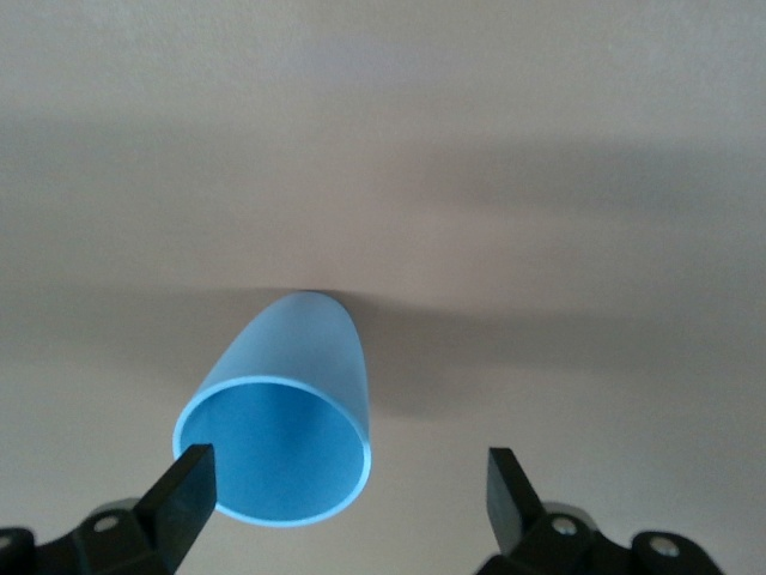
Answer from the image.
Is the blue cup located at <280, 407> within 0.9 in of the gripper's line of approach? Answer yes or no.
No
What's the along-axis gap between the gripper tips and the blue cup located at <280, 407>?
92 mm
